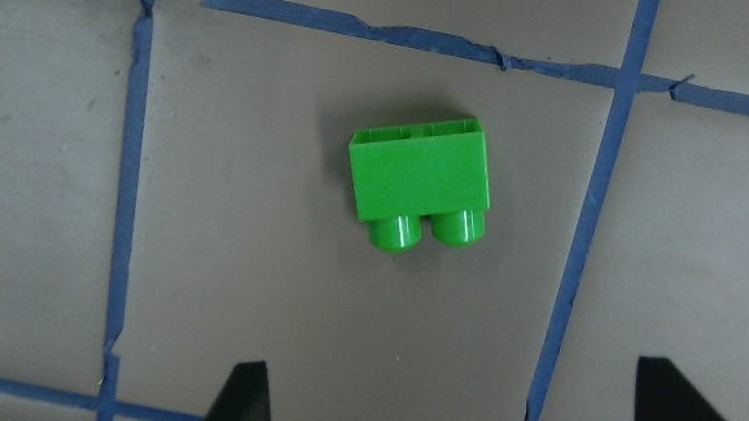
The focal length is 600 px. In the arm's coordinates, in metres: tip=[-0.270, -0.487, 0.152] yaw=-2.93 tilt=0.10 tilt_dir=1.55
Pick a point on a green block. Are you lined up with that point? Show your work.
Green block: pixel (415, 170)
Going straight down, the gripper lands at: (436, 228)
Offset right in the image: about -0.010 m
Offset up in the image: about 0.031 m
Image right, in the arm's axes = (cos(yaw), sin(yaw)) = (cos(-2.93), sin(-2.93)) = (-0.978, -0.210)
Image up, in the arm's axes = (-sin(yaw), cos(yaw)) = (0.210, -0.978)
Move = offset right * image right + offset up * image up = -0.010 * (-0.978, -0.210) + 0.031 * (0.210, -0.978) = (0.016, -0.028) m
Target = tip + move = (-0.270, -0.487) + (0.016, -0.028) = (-0.254, -0.515) m
Distance to move = sqrt(0.016^2 + (-0.028)^2) = 0.032 m
Lined up (within 0.02 m)? 0.032 >= 0.02, so no
